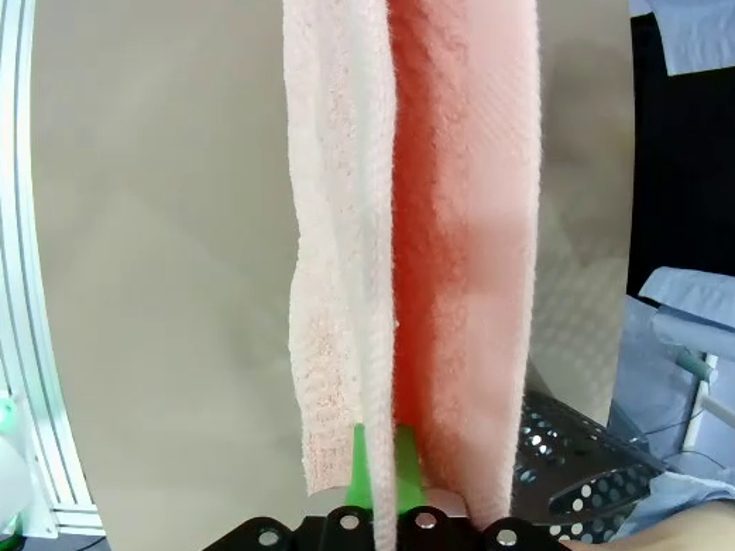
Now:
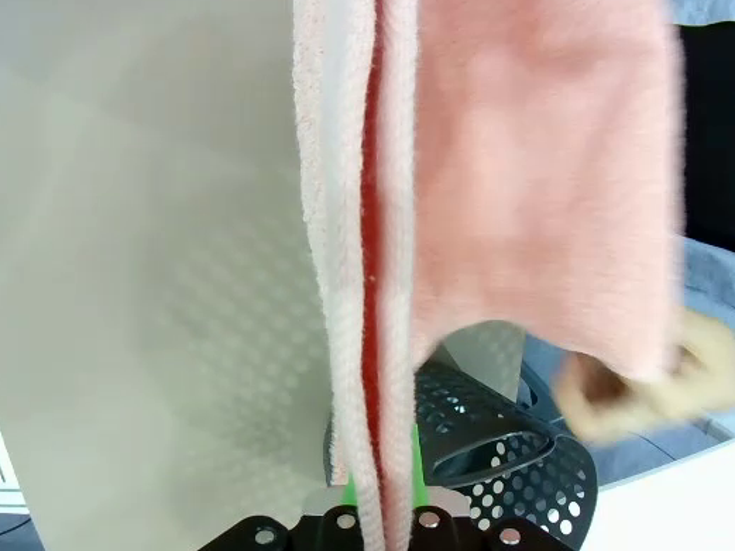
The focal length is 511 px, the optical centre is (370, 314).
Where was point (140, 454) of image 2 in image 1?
[229, 482]
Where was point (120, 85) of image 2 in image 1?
[213, 107]
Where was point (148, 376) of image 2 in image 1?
[242, 405]
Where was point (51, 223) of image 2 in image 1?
[141, 248]
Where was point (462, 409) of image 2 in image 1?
[566, 442]
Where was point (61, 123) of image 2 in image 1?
[150, 145]
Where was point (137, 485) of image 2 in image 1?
[224, 513]
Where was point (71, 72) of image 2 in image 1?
[159, 93]
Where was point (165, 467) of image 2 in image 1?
[255, 495]
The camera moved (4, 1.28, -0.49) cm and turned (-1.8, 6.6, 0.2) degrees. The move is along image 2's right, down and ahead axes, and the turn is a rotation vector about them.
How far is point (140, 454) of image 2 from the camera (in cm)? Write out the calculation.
In image 1: (229, 482)
Lens distortion: too large to triangulate
Estimated depth: about 48.9 cm
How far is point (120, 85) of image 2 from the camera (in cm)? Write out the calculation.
In image 1: (213, 107)
Lens distortion: too large to triangulate
Estimated depth: about 38.2 cm
